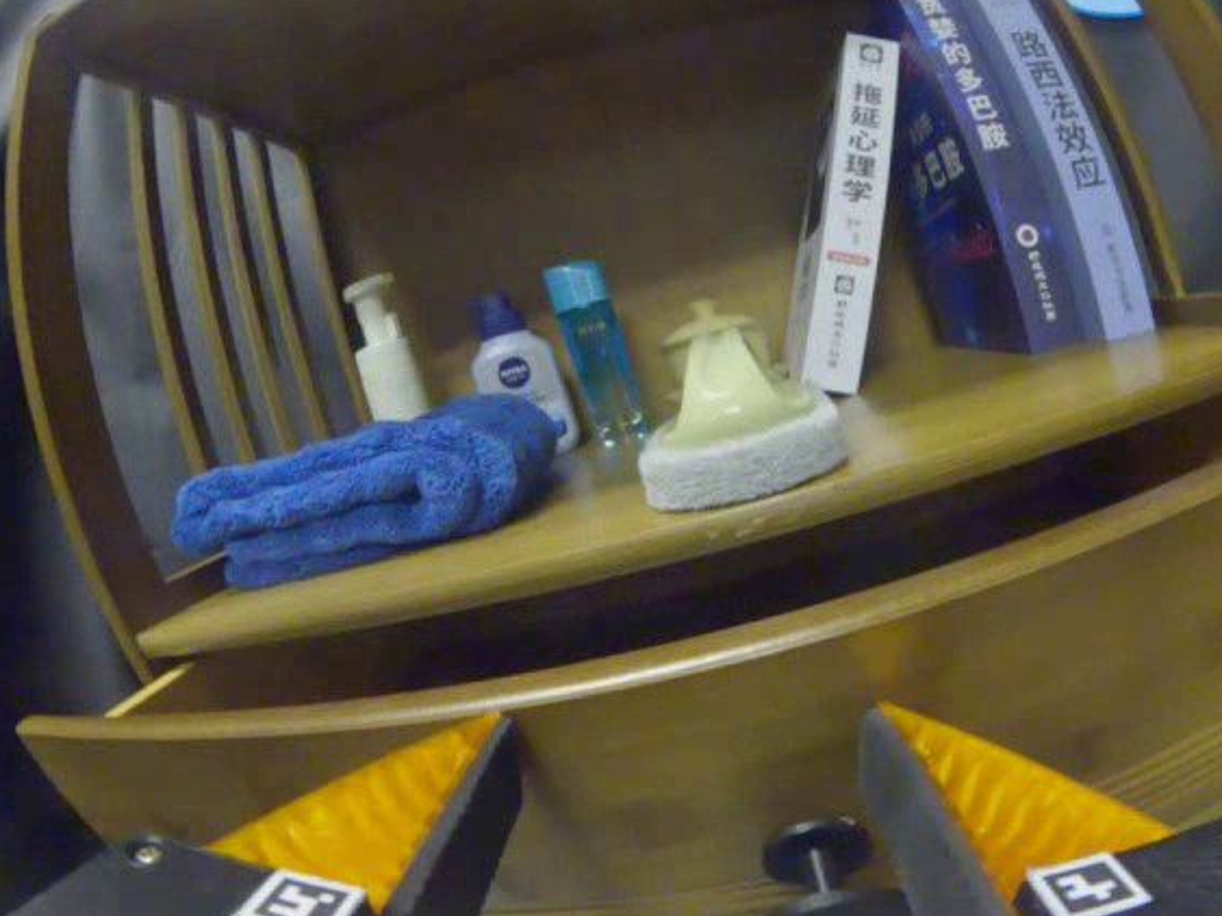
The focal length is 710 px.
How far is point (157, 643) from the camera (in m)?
0.237
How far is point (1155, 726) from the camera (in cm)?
14.4
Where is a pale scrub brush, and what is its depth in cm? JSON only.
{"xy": [736, 424], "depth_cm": 23.3}
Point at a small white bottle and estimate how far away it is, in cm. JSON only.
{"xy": [517, 367], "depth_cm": 49.9}
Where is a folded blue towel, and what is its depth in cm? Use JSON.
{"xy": [365, 493], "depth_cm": 27.1}
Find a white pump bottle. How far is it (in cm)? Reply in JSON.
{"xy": [385, 350], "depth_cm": 48.7}
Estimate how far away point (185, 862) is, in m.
0.060
